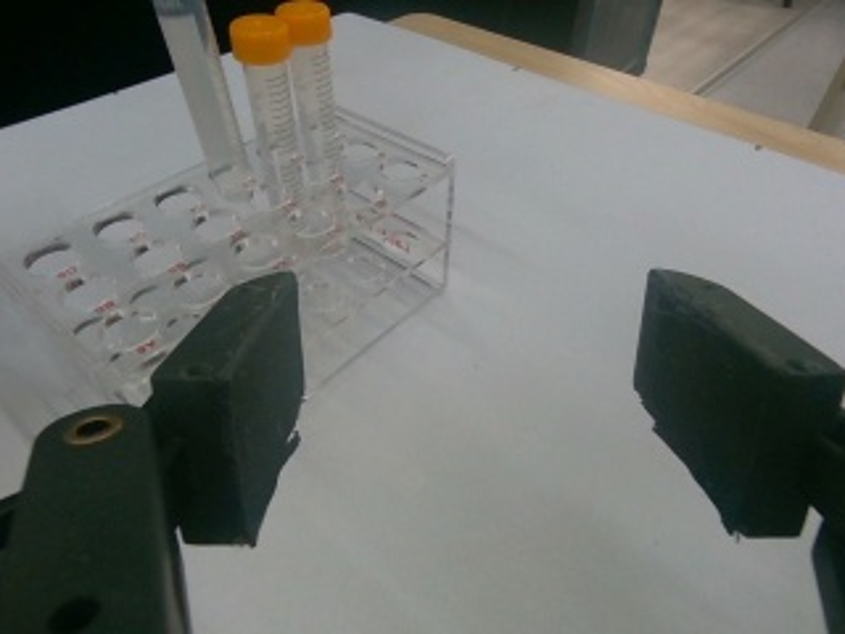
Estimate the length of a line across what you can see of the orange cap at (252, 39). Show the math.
True size ≈ 2.0 cm
Opposite edges: (231, 39), (289, 39)
Size in the image = 289 − 231 = 58 px
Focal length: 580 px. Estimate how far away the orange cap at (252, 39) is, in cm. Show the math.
Depth = focal length × true size / size in the image = 580 × 2.0 / 58 = 20.0 cm
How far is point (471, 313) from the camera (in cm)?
27.5
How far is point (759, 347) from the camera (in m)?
0.07
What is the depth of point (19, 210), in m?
0.33
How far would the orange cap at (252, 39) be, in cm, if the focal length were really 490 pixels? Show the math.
Depth = focal length × true size / size in the image = 490 × 2.0 / 58 = 16.9 cm
